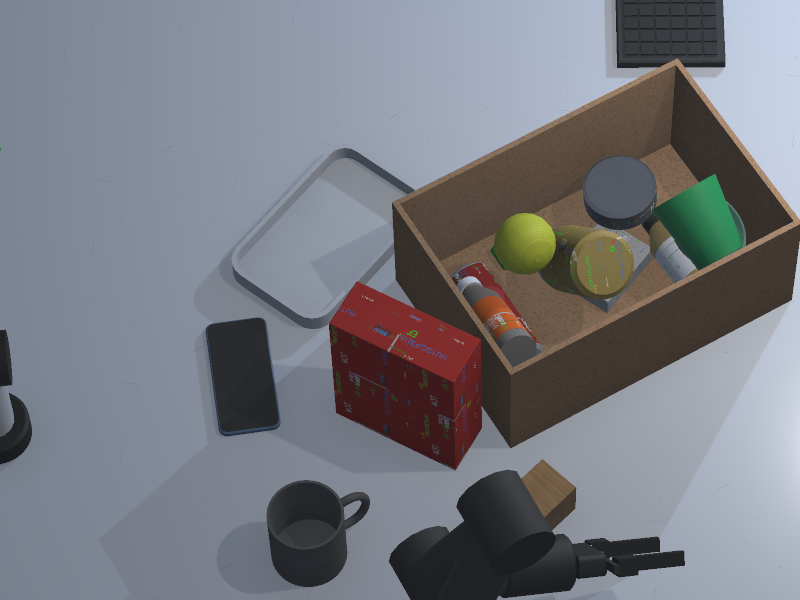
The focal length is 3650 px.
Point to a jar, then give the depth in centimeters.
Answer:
(589, 262), 408.8 centimeters

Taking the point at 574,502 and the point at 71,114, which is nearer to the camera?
the point at 574,502

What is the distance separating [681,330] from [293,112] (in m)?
0.571

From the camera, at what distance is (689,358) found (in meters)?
4.197

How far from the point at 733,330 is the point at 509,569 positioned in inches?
25.87

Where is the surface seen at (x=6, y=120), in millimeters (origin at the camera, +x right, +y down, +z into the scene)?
(-472, -216, 4386)

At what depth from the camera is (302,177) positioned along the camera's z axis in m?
4.306

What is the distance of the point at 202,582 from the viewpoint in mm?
4067

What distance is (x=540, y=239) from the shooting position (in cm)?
409.9

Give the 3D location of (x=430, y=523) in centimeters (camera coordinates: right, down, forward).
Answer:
(3.4, 25.1, 409.7)

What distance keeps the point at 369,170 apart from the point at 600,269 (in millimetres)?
375

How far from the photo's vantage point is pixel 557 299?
4.237m

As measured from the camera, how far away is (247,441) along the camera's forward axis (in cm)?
415.6

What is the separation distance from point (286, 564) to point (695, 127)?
710 millimetres

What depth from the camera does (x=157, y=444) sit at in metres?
4.157

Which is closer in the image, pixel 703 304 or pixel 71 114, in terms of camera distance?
pixel 703 304

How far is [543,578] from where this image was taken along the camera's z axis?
3850mm

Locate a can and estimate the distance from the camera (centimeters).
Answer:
[619,192], 421.1 centimeters
